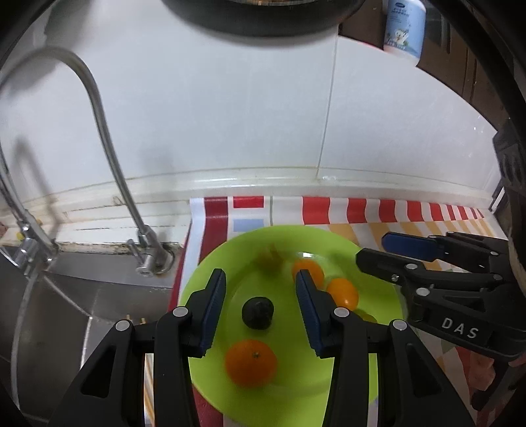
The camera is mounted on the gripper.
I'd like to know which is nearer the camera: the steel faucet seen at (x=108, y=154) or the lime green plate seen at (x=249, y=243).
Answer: steel faucet
